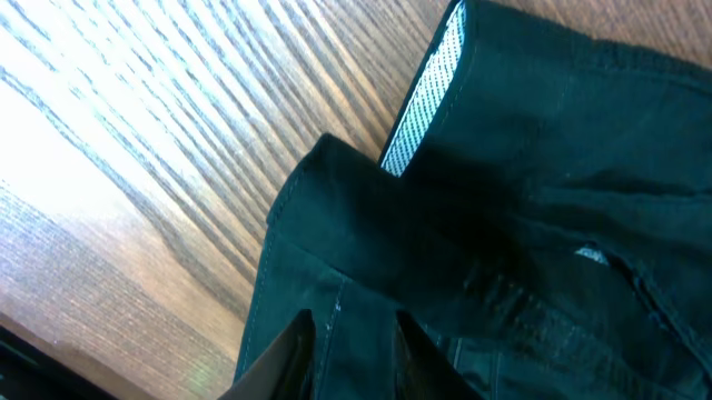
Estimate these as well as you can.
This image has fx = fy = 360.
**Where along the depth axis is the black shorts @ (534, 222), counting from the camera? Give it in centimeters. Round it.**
15 cm

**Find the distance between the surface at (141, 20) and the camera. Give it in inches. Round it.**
5 in

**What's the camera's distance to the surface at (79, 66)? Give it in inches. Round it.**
5 in

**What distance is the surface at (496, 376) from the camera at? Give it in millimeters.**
179 mm

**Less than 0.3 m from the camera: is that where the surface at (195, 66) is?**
yes

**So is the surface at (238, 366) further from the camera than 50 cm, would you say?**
no

